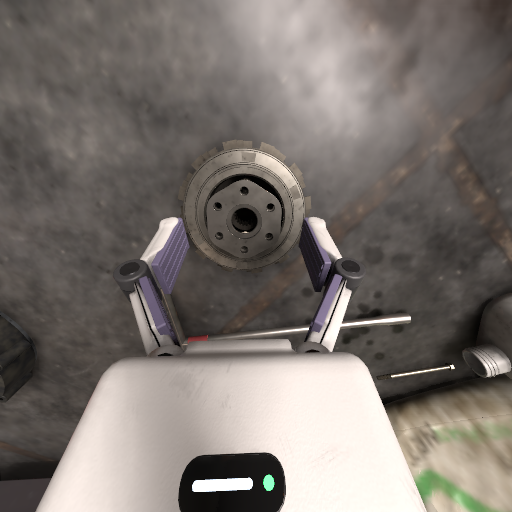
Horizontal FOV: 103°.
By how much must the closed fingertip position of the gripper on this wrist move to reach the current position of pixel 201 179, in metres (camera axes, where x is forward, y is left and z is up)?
(0.030, 0.037, 0.051)

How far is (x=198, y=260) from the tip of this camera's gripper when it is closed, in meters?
0.105

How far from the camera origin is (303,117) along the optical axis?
17.2 centimetres

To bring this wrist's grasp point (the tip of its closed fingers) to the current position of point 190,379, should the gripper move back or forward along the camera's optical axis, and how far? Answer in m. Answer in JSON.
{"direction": "back", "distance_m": 0.086}

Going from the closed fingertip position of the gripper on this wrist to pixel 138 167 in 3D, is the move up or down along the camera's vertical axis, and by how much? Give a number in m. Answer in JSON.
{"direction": "up", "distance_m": 0.069}

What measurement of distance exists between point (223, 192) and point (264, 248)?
55mm

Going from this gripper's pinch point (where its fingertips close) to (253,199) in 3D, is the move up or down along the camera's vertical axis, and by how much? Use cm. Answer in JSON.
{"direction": "up", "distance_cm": 3.1}

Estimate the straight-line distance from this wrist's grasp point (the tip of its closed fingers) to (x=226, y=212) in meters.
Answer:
0.033

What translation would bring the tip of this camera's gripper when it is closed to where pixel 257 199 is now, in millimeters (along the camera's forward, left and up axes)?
(17, -9, 31)

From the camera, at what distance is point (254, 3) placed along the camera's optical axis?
0.473ft

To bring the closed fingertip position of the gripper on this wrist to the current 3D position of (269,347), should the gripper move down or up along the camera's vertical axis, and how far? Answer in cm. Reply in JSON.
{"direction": "down", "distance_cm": 4.0}

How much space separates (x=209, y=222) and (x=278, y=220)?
5.5 cm

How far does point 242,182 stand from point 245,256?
5.9 cm

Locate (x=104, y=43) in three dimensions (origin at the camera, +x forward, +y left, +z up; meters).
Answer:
(0.151, 0.113, 0.159)

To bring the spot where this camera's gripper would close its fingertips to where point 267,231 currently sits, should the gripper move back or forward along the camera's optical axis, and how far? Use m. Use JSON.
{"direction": "forward", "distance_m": 0.027}

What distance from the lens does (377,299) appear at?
249 mm

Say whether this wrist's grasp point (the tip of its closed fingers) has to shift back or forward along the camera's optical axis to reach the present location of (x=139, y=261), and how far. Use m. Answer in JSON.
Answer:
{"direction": "back", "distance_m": 0.037}

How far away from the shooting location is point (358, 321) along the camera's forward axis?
9.86 inches

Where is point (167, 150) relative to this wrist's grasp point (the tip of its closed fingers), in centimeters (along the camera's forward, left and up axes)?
(4.4, 7.1, 8.2)

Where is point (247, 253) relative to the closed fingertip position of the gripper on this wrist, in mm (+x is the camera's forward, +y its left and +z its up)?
(35, -1, -10)
